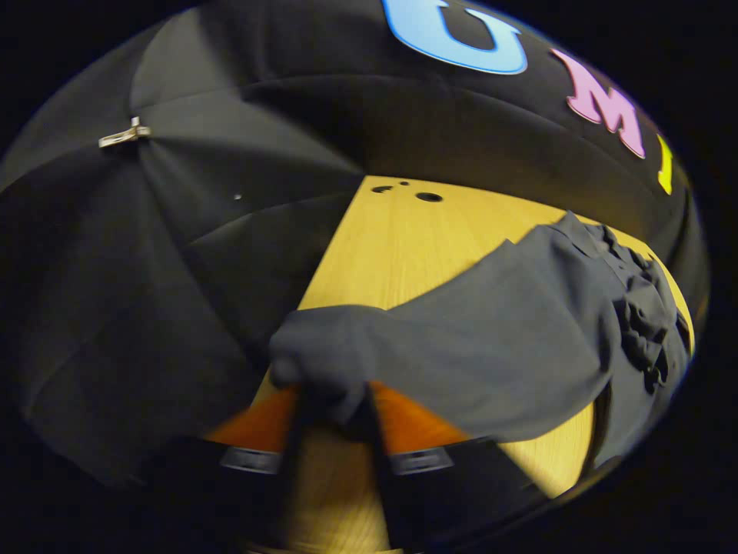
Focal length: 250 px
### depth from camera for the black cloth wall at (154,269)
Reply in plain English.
Roughly 318 mm from the viewpoint.

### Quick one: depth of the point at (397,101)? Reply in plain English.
354 mm.

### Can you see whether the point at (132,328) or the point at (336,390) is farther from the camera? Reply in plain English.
The point at (132,328), it's more distant.

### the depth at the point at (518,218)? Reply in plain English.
Maybe 404 mm.

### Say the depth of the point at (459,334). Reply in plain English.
Roughly 185 mm from the viewpoint.

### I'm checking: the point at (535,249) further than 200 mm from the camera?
yep

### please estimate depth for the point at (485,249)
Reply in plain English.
The point at (485,249) sits about 305 mm away.

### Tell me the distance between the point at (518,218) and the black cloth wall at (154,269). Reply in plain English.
Just about 692 mm.

